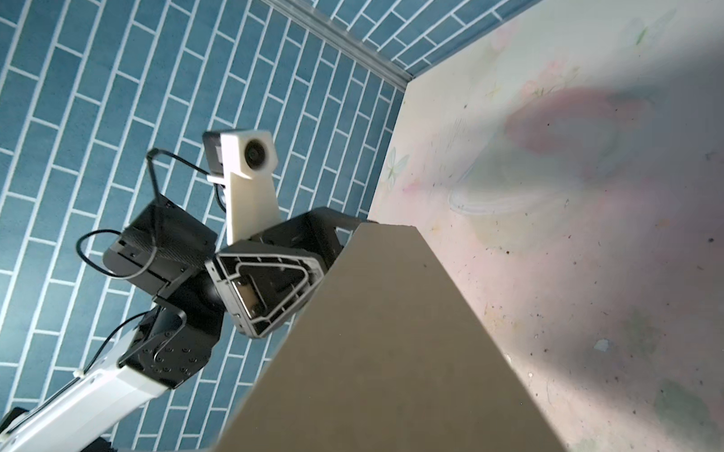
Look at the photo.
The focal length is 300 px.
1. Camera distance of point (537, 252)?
approx. 32.0 centimeters
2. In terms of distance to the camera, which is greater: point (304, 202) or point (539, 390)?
point (304, 202)
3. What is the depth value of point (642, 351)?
approx. 21.3 centimeters
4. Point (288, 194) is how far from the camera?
approx. 75.2 centimeters
